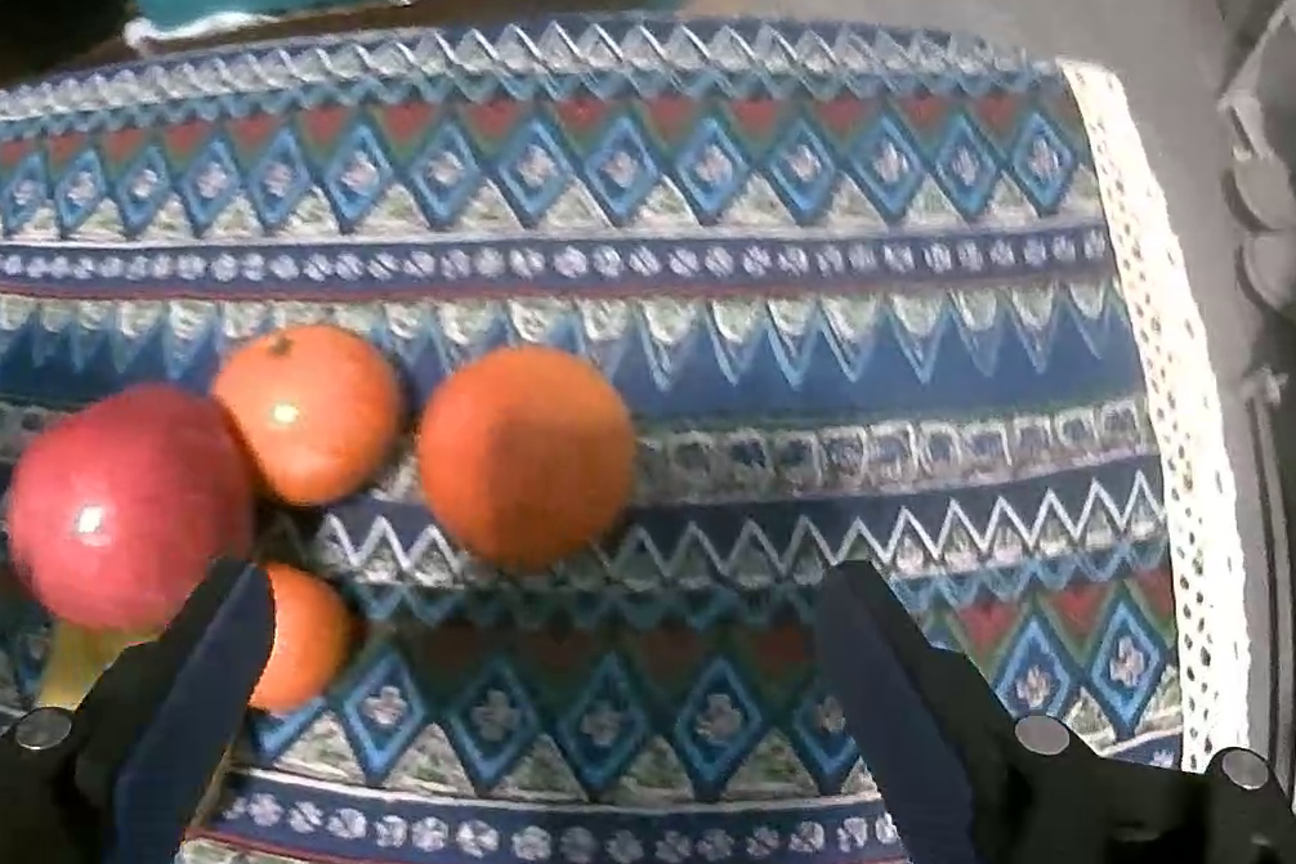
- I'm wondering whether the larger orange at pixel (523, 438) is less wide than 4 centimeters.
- no
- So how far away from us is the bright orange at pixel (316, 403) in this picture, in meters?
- about 0.23 meters
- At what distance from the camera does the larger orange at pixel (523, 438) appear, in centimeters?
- about 22 centimeters
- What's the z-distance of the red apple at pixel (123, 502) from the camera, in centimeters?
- about 18 centimeters
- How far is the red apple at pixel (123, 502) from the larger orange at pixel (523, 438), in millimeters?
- about 110 millimeters
